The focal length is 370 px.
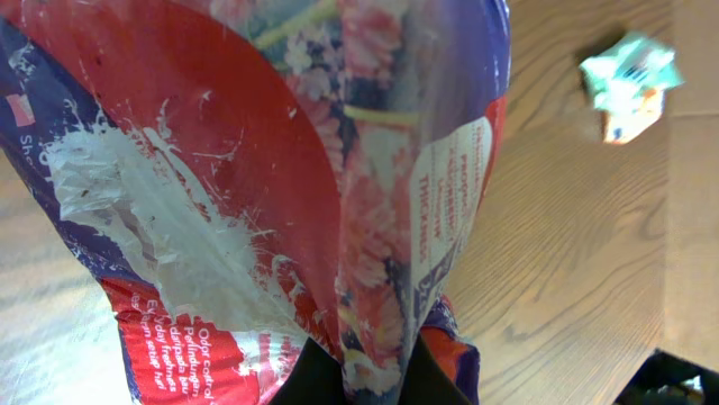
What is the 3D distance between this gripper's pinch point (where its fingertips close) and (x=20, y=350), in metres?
0.161

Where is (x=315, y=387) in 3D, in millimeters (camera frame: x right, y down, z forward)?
(-6, 29, 57)

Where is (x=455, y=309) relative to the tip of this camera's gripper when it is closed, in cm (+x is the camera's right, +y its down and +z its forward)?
(8.5, 5.8, 21.6)

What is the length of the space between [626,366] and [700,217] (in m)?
0.245

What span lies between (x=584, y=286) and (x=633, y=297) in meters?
0.160

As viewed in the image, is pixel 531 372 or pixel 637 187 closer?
pixel 531 372

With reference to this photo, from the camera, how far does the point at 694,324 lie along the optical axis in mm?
580

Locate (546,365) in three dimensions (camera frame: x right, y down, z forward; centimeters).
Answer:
(21.5, 18.5, 40.8)

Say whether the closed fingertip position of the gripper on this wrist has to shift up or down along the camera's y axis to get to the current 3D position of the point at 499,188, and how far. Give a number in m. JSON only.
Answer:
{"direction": "up", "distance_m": 0.046}

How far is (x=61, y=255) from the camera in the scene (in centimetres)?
16.1

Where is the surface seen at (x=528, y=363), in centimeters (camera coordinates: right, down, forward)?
(18.4, 17.4, 38.7)

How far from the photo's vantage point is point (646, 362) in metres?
0.594

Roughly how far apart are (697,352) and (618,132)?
0.453m

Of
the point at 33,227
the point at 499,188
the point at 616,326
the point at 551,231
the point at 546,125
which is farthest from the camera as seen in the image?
the point at 616,326

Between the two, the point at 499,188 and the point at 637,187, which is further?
the point at 637,187

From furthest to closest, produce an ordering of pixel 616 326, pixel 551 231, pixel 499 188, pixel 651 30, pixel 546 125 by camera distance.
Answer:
pixel 616 326 > pixel 651 30 > pixel 551 231 > pixel 546 125 > pixel 499 188

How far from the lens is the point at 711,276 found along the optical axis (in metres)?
0.543

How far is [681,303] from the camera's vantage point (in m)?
0.586

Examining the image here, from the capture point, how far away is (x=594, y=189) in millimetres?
423

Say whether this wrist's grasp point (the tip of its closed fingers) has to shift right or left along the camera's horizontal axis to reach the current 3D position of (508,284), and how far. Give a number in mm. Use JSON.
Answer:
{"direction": "right", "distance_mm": 146}

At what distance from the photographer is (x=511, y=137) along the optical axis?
1.068ft

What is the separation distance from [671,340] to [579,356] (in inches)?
12.15

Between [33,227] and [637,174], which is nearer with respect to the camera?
[33,227]

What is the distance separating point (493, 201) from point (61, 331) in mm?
306

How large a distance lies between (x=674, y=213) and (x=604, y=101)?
30.0 centimetres

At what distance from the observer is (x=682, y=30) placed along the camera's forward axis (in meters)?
0.484

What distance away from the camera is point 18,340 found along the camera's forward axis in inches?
6.17
